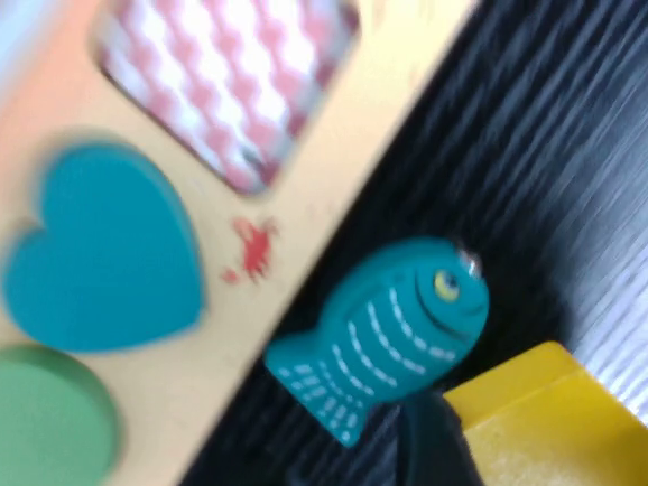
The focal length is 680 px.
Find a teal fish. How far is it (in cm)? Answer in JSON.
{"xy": [390, 335], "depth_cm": 12.8}
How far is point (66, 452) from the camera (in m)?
0.130
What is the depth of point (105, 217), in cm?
11.5
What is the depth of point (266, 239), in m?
0.123
